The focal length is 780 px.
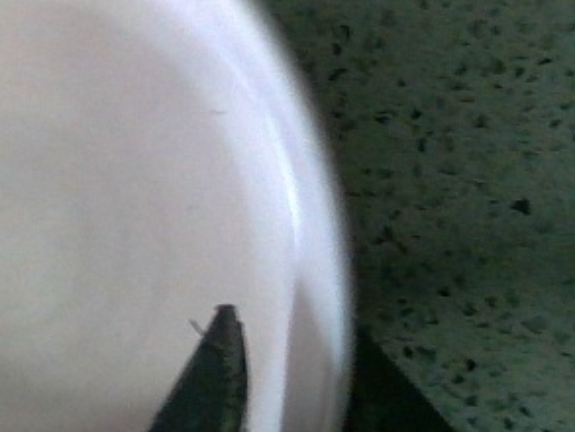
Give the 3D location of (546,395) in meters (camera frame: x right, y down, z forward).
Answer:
(0.037, 0.026, 0.119)

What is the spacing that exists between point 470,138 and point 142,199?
0.051 metres

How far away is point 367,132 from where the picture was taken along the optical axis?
0.120 metres

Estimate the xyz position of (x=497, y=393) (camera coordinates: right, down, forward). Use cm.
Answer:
(3.1, 2.6, 12.0)

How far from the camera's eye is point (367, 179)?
12.0 cm

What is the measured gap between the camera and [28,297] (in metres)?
0.128

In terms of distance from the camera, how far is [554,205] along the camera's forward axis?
0.385 feet

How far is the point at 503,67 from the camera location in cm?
11.7

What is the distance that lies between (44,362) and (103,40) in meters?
0.054

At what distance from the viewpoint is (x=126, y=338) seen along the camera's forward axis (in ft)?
0.415

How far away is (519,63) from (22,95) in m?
0.077

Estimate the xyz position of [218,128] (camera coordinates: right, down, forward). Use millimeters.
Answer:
(-11, -14, 121)

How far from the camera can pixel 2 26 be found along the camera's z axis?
12.3cm

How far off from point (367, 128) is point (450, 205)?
0.017m

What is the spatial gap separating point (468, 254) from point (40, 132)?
70mm

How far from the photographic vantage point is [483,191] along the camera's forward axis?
118 mm

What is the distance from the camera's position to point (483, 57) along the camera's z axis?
11.7 centimetres

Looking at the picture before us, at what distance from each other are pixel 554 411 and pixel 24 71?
0.096 metres
